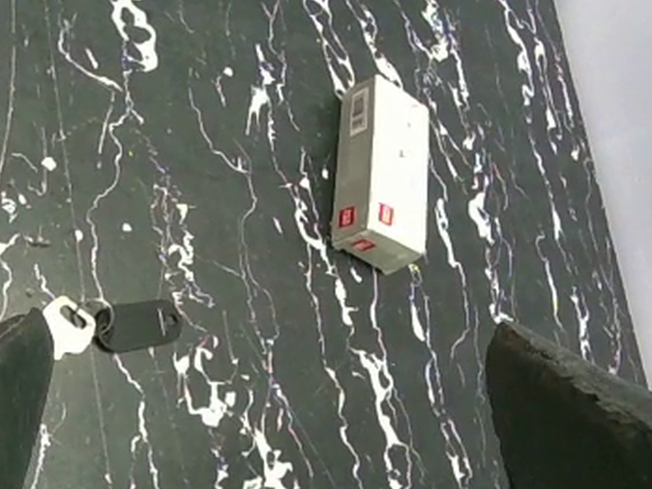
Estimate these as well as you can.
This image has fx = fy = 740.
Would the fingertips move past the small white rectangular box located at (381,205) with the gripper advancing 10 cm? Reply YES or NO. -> NO
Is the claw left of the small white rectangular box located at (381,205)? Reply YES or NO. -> YES
